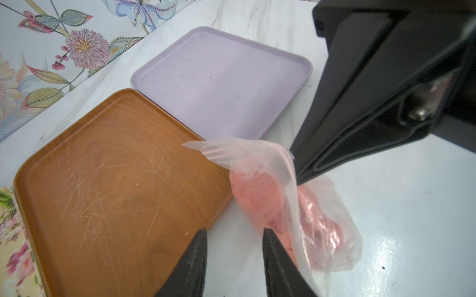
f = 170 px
Question: Are you pointing at the lilac tray at (x=222, y=81) closely enough that the miss is under 0.02 metres? Reply YES or NO.
Answer: NO

Question: In which direction and by how much should the end effector translate sideways to align with the brown tray at (x=119, y=194)?
Answer: Maybe 0.158 metres left.

Question: how far do I still have to push forward to be even with the brown tray at (x=119, y=194)
Answer: The brown tray at (x=119, y=194): 0.112 metres.

Question: How far forward must the end effector still travel before its fingertips draw even with the lilac tray at (x=222, y=81)?
Answer: 0.262 metres in the pointing direction.

